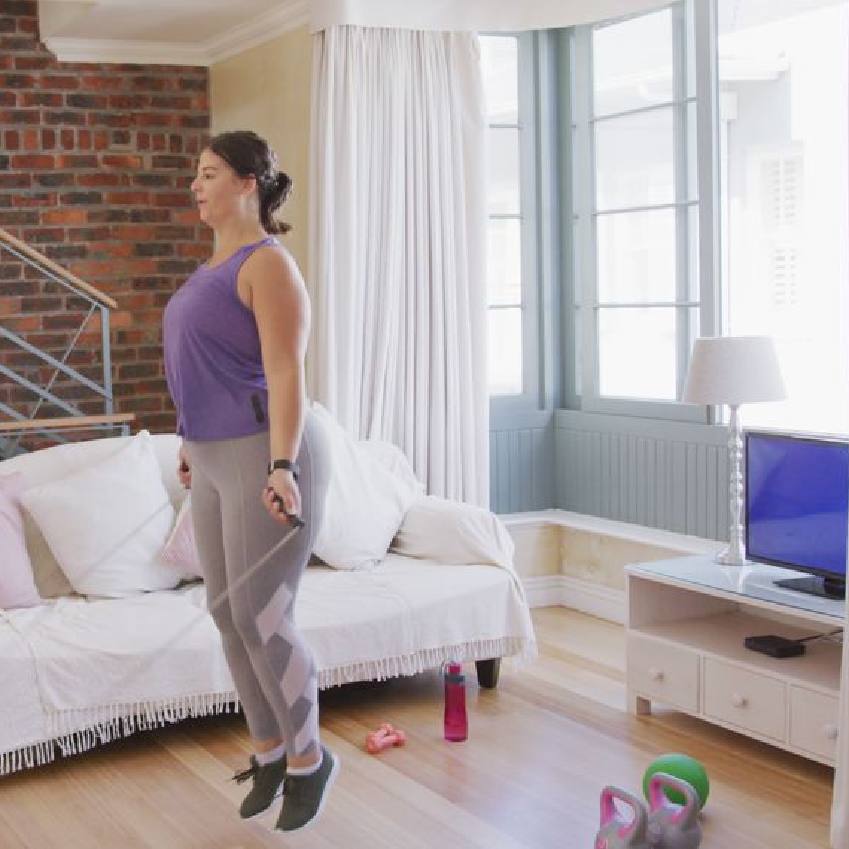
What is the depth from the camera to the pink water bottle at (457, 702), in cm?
400.0
